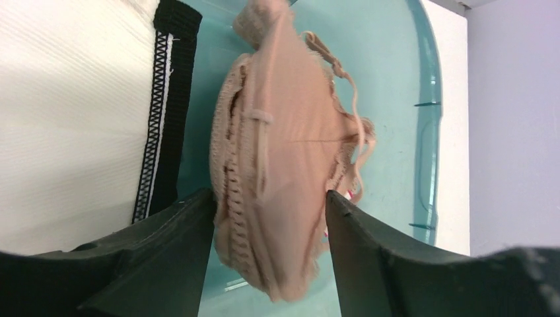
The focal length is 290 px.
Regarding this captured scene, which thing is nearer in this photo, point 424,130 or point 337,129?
point 337,129

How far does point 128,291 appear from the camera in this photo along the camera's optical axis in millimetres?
65

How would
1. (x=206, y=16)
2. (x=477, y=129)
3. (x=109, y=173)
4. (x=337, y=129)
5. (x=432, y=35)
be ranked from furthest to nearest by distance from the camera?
(x=477, y=129) → (x=432, y=35) → (x=206, y=16) → (x=337, y=129) → (x=109, y=173)

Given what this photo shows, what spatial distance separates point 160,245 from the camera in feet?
0.27

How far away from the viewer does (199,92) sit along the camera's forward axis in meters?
0.18

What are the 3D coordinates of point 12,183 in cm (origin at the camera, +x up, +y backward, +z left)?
(-0.8, -9.8, 9.2)

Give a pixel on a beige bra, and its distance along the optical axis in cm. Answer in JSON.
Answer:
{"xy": [283, 152], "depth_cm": 12.5}

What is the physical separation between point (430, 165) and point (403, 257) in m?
0.19

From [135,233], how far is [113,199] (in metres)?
0.05

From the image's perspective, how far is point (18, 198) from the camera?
0.10 meters

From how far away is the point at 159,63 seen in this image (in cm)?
12.8

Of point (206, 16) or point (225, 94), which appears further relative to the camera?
point (206, 16)

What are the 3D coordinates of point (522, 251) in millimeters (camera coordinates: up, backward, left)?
(-10, -33, -28)

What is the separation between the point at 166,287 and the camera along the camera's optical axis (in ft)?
0.28

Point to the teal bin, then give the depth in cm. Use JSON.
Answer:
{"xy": [425, 100], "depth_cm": 22.7}

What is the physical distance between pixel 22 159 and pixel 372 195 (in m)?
0.30

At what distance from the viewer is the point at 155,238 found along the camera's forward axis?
0.269 ft

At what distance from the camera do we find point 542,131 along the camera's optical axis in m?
0.47

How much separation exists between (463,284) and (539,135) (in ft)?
1.95
